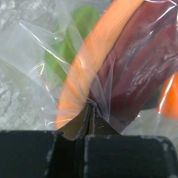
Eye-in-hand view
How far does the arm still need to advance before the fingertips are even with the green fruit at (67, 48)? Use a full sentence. The axial distance from the jaws to the green fruit at (67, 48) is 0.084 metres.
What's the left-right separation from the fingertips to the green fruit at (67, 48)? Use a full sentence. The sideways correction needed to align the end effector with the green fruit at (67, 48) is 0.036 metres to the left.
